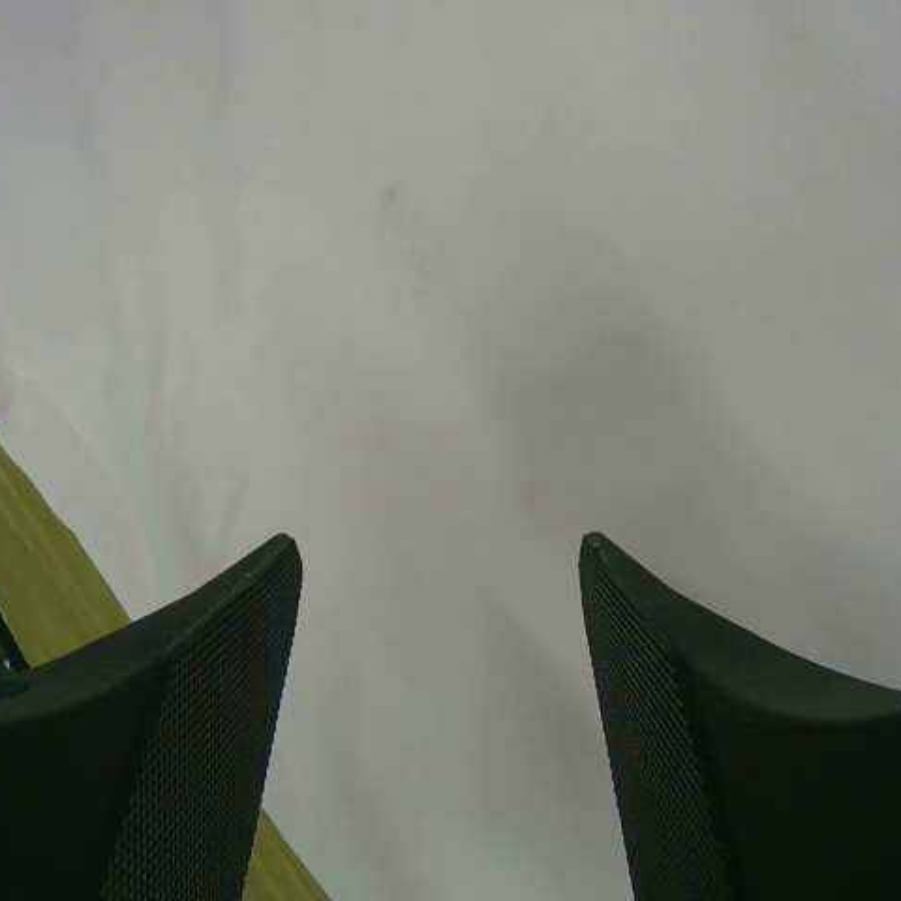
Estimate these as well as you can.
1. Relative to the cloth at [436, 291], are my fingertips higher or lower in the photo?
The fingertips are lower in the photo.
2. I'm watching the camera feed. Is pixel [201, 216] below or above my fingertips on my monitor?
In the image, pixel [201, 216] is above the fingertips.
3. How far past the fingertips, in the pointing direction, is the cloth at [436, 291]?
Around 12.4 cm forward.
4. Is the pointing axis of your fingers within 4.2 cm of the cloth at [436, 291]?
Yep
